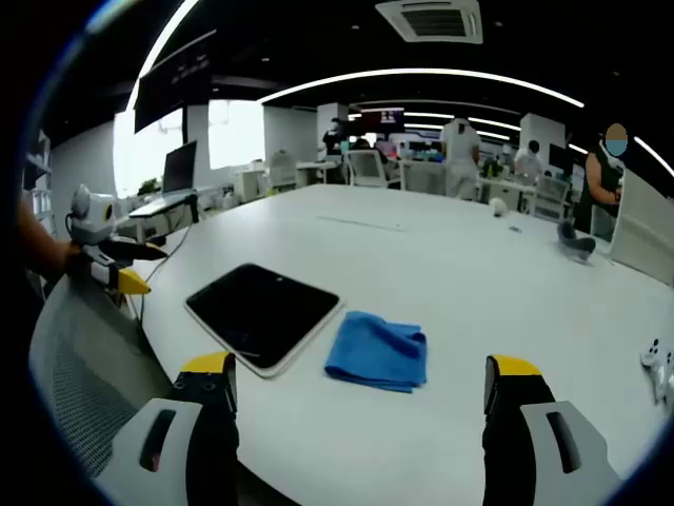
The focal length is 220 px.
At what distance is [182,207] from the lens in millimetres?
987

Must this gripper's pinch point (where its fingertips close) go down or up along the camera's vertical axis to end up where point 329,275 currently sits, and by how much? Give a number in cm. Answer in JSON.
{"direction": "up", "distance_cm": 2.6}

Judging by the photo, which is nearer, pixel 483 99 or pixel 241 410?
pixel 241 410

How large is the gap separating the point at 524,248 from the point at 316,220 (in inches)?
25.04

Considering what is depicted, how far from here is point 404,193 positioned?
112.2cm

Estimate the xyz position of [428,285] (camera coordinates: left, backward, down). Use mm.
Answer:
(-127, -352, 44)

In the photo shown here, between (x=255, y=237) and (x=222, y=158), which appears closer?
(x=255, y=237)

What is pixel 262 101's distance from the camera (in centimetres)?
430.1

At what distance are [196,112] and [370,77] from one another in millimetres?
3890

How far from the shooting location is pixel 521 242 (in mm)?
534

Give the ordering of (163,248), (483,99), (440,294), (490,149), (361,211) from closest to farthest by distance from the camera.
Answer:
(440,294), (163,248), (361,211), (483,99), (490,149)

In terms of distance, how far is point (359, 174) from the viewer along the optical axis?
7.520 ft

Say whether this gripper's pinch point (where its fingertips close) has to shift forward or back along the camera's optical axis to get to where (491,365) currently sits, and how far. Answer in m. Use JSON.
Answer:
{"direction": "back", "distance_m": 0.039}

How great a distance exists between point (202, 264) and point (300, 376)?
14.85 inches

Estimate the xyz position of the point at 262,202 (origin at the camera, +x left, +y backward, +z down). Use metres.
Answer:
(0.412, -0.958, -0.259)

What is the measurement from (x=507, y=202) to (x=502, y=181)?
0.317 metres

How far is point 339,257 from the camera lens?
1.455 ft

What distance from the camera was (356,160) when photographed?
7.204 ft

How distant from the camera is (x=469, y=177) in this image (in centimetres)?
211.8

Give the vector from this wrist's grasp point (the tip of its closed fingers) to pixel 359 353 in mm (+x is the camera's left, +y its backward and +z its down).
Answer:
(3, -89, 43)

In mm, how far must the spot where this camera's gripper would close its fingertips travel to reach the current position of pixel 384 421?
96

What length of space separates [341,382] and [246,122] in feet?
19.231

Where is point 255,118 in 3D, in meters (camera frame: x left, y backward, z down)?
(2.391, -4.380, -3.490)

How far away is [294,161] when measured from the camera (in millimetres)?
3657

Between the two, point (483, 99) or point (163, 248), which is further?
point (483, 99)

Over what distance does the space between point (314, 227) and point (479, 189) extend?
270.5 centimetres

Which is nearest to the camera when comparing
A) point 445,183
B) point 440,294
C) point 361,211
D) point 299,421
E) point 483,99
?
point 299,421
